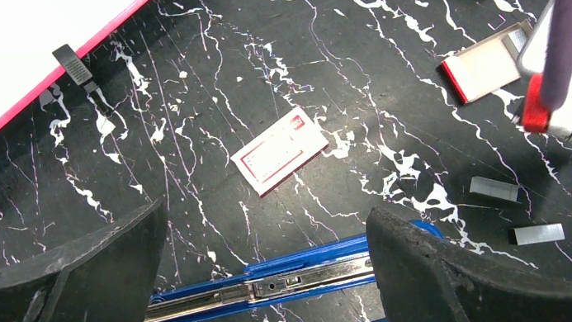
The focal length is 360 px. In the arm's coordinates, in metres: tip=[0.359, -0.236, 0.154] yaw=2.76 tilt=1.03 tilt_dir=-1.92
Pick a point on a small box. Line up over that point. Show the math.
Small box: at (279, 149)
Going straight down, the gripper lands at: (275, 216)
Gap right in the image ~ 0.003 m
Gap up in the image ~ 0.051 m
Image right, in the arm's axes = (cos(yaw), sin(yaw)) = (cos(2.76), sin(2.76)) = (-0.928, 0.372)
Image up, in the arm's axes = (-sin(yaw), cos(yaw)) = (-0.372, -0.928)
Move = gap right * image right + gap up * image up = 0.003 * (-0.928, 0.372) + 0.051 * (-0.372, -0.928) = (-0.022, -0.046) m
New position = tip + move = (0.359, -0.236) + (-0.022, -0.046) = (0.337, -0.282) m
Distance to move = sqrt((-0.022)**2 + (-0.046)**2) = 0.051 m
Lined up before moving (within 0.02 m)? 0.051 >= 0.02, so no
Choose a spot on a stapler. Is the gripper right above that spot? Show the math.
Stapler: at (272, 284)
Going straight down, the gripper lands at: (275, 216)
Gap right in the image ~ -0.001 m
Gap up in the image ~ -0.048 m
Image right, in the arm's axes = (cos(yaw), sin(yaw)) = (cos(2.76), sin(2.76)) = (-0.928, 0.372)
Image up, in the arm's axes = (-sin(yaw), cos(yaw)) = (-0.372, -0.928)
Move = gap right * image right + gap up * image up = -0.001 * (-0.928, 0.372) + (-0.048) * (-0.372, -0.928) = (0.019, 0.044) m
New position = tip + move = (0.359, -0.236) + (0.019, 0.044) = (0.378, -0.192) m
Distance to move = sqrt(0.019**2 + 0.044**2) = 0.048 m
Lined up (within 0.02 m)? 0.048 >= 0.02, so no
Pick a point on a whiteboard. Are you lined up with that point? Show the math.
Whiteboard: at (8, 32)
Going straight down, the gripper lands at: (275, 216)
Gap right in the image ~ -0.183 m
Gap up in the image ~ 0.124 m
Image right, in the arm's axes = (cos(yaw), sin(yaw)) = (cos(2.76), sin(2.76)) = (-0.928, 0.372)
Image up, in the arm's axes = (-sin(yaw), cos(yaw)) = (-0.372, -0.928)
Move = gap right * image right + gap up * image up = -0.183 * (-0.928, 0.372) + 0.124 * (-0.372, -0.928) = (0.124, -0.183) m
New position = tip + move = (0.359, -0.236) + (0.124, -0.183) = (0.483, -0.419) m
Distance to move = sqrt(0.124**2 + (-0.183)**2) = 0.221 m
Lined up (within 0.02 m)? 0.221 >= 0.02, so no
